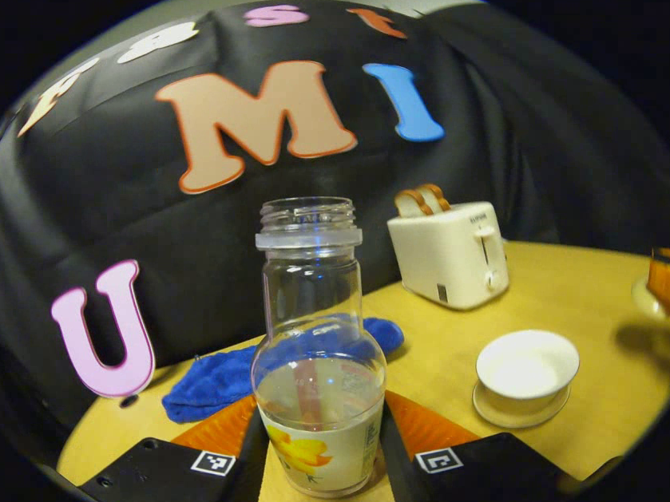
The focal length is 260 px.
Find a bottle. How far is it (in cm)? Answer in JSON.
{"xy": [319, 357], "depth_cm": 8.7}
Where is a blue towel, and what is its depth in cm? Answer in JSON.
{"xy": [205, 385], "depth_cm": 26.5}
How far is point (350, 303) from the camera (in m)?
0.092
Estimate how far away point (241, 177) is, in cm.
44.7
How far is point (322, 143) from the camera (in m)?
0.463
